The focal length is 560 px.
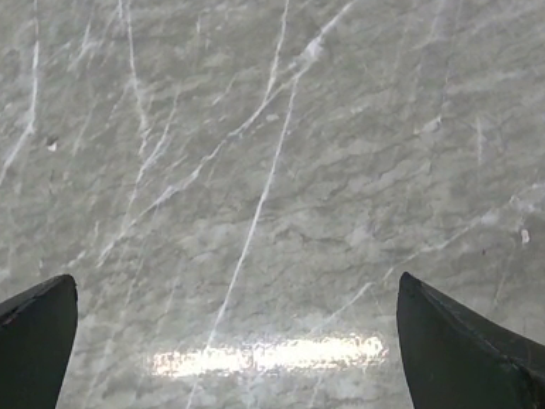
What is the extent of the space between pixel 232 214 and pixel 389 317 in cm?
12.3

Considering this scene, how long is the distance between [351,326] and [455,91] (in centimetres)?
14.9

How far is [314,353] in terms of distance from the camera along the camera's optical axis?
0.311 meters

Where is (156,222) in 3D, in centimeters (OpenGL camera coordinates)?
(-8.2, -1.3, -38.9)

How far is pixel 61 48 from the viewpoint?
1.647 ft

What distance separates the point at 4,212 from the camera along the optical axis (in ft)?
1.508

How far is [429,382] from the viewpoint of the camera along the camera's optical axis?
121 millimetres

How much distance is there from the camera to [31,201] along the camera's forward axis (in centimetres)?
45.1

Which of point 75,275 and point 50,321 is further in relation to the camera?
point 75,275

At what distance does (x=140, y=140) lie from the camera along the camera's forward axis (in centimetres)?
42.2

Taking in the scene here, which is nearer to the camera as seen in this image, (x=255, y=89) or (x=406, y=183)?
(x=406, y=183)

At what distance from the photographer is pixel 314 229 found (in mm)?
337

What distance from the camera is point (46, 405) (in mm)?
124

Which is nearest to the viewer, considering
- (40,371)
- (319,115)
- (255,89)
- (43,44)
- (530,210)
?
(40,371)

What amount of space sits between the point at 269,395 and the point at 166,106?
22.7 centimetres

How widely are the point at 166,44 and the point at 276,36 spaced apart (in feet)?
0.325

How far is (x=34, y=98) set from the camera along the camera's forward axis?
0.495 meters

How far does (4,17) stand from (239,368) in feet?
1.474

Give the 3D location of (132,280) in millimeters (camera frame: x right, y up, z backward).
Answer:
(-97, -53, -381)

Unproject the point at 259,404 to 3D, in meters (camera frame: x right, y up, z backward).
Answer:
(-0.007, -0.114, -0.313)

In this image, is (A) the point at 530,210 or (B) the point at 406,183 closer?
(A) the point at 530,210

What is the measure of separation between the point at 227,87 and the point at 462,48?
160 millimetres

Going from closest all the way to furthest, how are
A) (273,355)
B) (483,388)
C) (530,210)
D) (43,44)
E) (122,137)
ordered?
(483,388) < (530,210) < (273,355) < (122,137) < (43,44)
